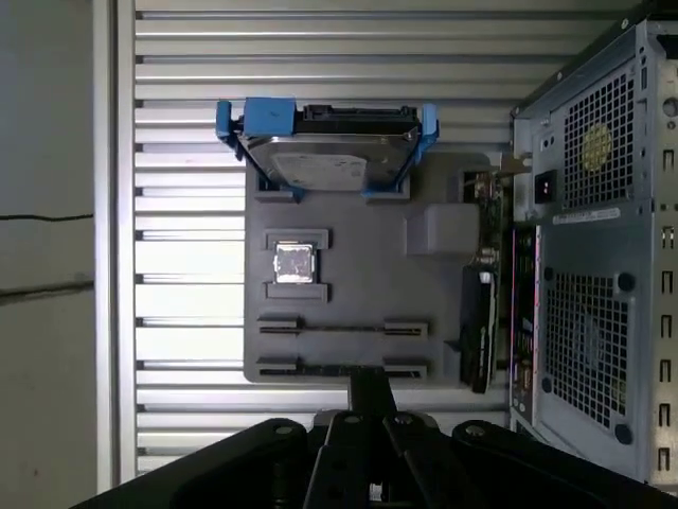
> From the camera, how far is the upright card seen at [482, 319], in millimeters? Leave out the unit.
297
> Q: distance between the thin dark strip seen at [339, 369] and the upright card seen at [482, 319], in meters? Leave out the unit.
0.133
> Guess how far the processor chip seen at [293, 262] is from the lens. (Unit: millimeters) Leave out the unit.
355
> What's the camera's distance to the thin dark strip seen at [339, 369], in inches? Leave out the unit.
14.4
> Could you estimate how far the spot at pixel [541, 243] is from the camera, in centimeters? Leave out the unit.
31.3
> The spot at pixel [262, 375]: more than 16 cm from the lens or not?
yes
